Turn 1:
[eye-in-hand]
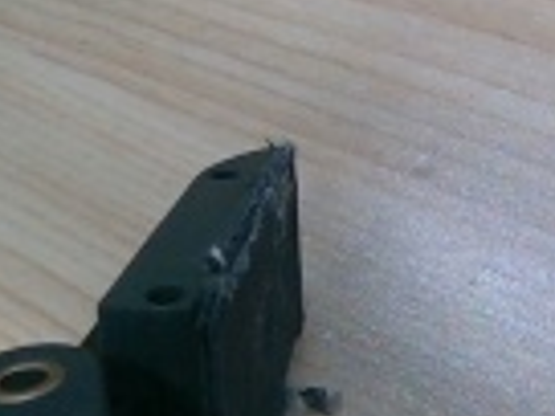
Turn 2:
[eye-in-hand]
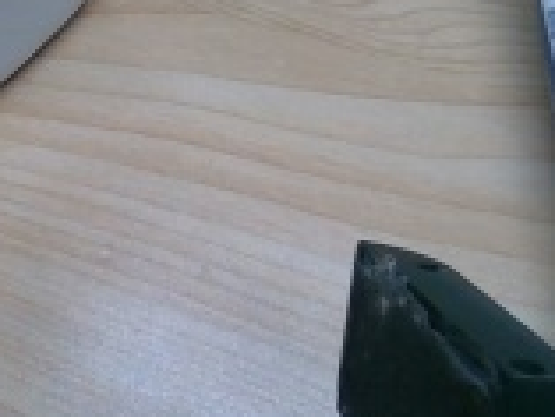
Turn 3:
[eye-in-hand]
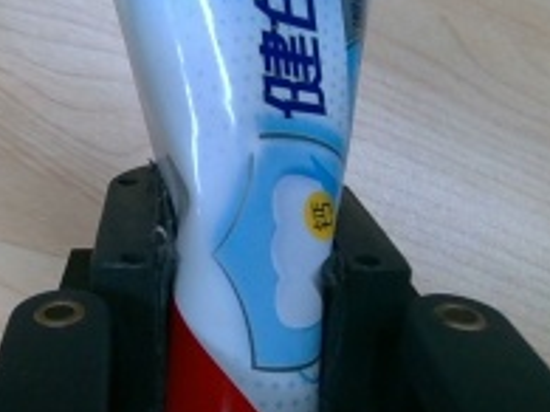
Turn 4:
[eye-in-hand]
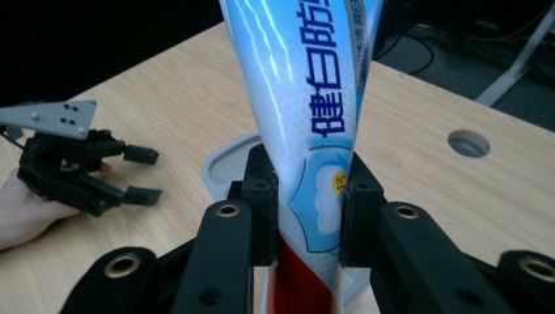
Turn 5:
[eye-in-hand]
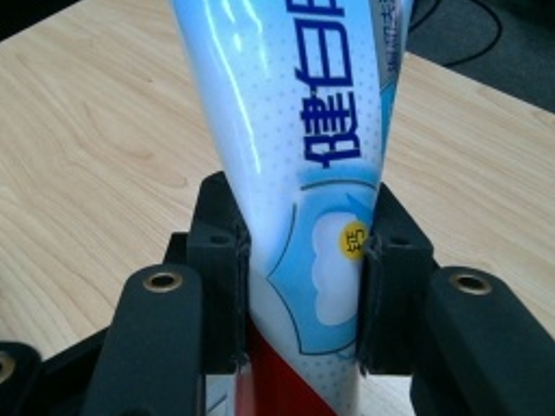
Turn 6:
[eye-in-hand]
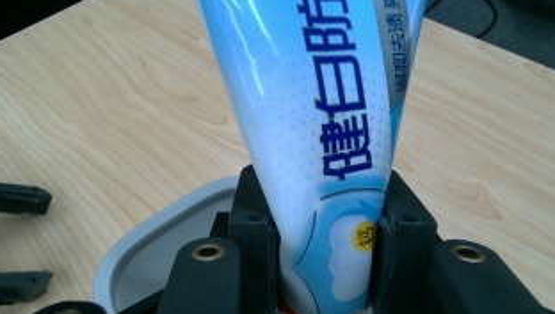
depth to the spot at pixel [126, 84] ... 37.3 centimeters
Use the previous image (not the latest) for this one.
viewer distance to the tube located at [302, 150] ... 7.2 centimeters
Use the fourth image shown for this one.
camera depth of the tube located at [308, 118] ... 7.1 centimeters
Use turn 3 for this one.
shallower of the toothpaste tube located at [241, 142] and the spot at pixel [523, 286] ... the toothpaste tube located at [241, 142]
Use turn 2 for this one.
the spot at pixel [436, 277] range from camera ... 9.2 centimeters
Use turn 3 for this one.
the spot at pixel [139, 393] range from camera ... 7.9 centimeters
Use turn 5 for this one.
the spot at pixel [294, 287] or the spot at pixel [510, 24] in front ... the spot at pixel [294, 287]
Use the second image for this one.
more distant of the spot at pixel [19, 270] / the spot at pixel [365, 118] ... the spot at pixel [365, 118]
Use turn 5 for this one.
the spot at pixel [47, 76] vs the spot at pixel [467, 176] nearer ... the spot at pixel [467, 176]
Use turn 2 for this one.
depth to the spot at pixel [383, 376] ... 9.4 centimeters
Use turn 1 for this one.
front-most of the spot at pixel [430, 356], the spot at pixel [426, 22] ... the spot at pixel [430, 356]
